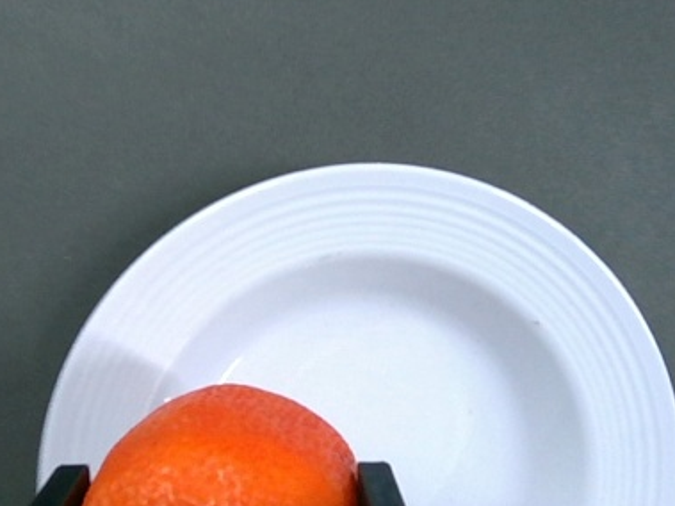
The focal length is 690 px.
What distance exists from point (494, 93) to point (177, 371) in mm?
157

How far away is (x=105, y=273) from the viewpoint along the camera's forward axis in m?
0.25

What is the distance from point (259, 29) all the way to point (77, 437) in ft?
0.52

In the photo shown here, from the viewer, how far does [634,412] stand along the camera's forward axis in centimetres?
25.9

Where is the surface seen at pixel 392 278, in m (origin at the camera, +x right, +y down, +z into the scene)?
(0.019, 0.009, 0.247)

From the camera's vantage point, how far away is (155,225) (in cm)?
25.3

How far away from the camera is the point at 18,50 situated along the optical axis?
242 millimetres

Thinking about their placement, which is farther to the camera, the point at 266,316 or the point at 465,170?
the point at 465,170

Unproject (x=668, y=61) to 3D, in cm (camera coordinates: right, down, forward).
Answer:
(12.7, -7.4, 27.9)

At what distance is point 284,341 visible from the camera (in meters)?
0.25

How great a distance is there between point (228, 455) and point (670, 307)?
216 mm

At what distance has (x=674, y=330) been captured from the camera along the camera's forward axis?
0.29 meters

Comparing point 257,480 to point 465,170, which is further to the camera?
point 465,170

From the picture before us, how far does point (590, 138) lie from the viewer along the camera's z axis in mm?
276

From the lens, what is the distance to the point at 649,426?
260 millimetres

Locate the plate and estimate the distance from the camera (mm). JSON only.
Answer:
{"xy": [529, 364], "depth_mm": 258}

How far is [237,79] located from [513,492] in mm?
187
